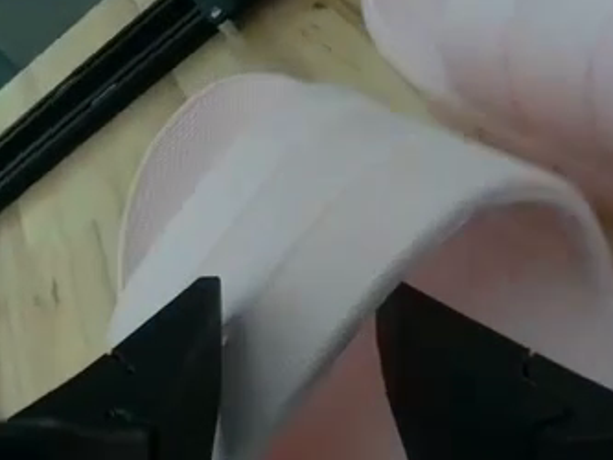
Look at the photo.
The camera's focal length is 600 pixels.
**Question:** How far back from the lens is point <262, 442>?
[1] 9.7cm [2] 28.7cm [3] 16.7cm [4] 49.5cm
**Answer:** 1

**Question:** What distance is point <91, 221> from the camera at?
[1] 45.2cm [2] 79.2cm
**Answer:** 1

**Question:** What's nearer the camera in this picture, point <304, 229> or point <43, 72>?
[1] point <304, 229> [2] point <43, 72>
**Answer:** 1

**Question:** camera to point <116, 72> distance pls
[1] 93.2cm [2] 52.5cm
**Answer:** 2

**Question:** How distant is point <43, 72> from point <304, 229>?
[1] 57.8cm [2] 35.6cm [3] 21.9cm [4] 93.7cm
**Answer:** 1

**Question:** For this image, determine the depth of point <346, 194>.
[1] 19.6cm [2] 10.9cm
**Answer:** 2

